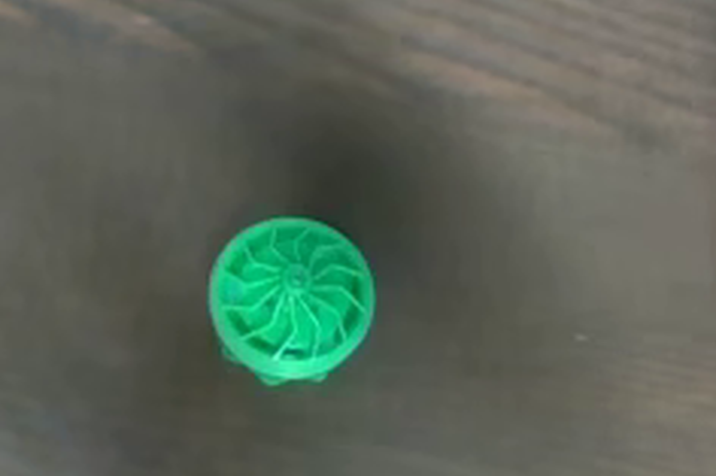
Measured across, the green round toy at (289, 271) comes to 5.0 cm.
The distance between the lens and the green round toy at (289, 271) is 30.7 cm.
